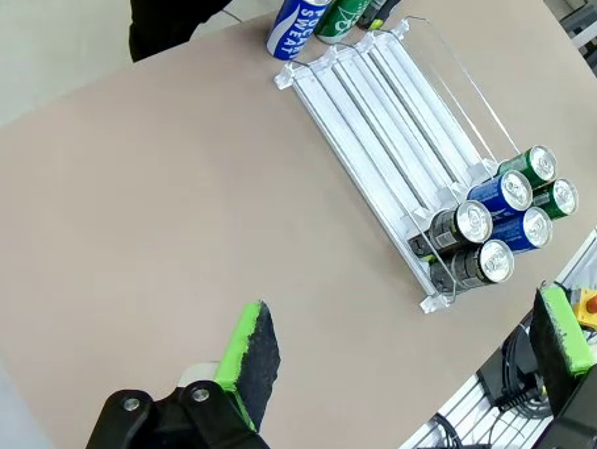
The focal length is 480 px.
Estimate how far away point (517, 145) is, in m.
0.80
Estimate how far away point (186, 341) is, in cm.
47.9
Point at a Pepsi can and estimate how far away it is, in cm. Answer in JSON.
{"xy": [527, 231], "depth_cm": 55.7}
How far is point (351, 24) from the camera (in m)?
0.67
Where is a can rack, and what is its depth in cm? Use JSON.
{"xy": [413, 159], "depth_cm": 68.2}
